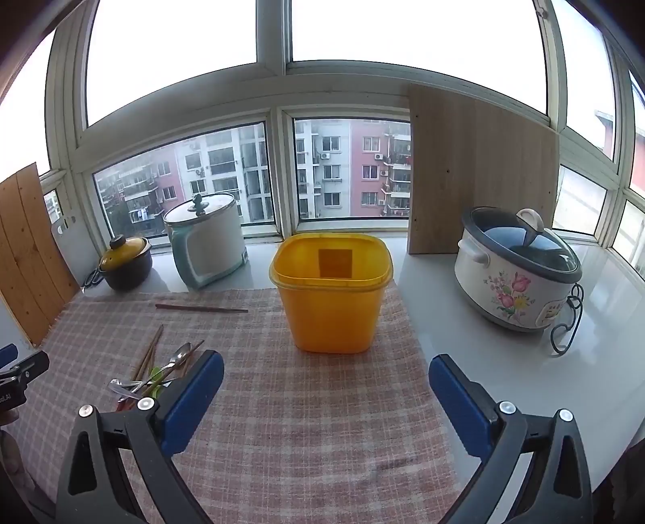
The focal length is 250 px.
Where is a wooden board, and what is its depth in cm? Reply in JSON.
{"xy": [475, 151], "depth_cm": 45.5}
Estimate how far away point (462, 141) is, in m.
0.445
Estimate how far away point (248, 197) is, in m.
0.634
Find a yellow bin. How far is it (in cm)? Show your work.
Position in the image: (343, 270)
Endpoints: (329, 352), (332, 233)
Size in the image = sqrt((332 - 329)**2 + (352 - 233)**2) = 119 px
Real size ~ 17.0 cm
Distance = focal length * real size / size in the image = 250 * 17.0 / 119 = 35.7 cm
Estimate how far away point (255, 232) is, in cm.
65.2
